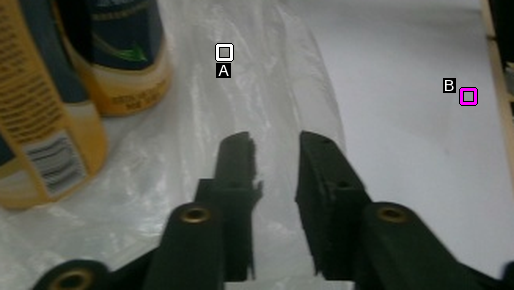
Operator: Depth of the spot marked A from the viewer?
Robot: I'd say 22.6 cm.
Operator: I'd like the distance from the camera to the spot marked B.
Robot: 24.6 cm from the camera.
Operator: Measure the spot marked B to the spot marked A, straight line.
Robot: approx 17.5 cm
